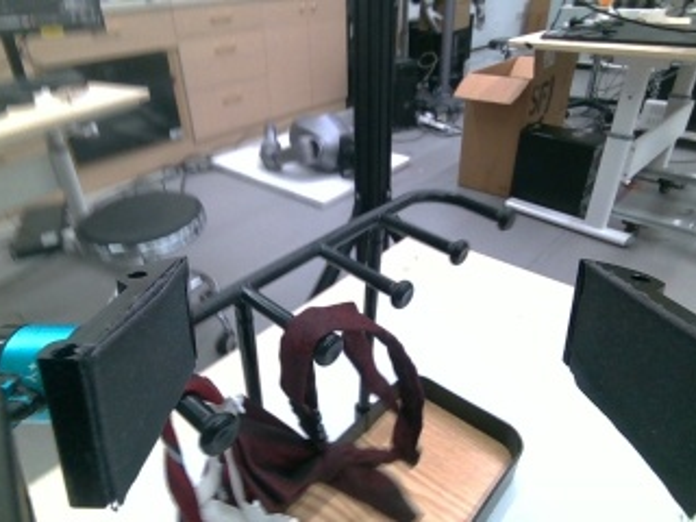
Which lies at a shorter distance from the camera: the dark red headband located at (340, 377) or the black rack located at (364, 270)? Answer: The black rack
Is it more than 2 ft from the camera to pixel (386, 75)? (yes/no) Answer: Yes
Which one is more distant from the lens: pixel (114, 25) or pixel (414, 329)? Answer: Pixel (114, 25)
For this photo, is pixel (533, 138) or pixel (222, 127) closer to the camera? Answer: Pixel (533, 138)
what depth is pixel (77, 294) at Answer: 5.2 ft
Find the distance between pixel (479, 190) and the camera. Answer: 7.4 ft
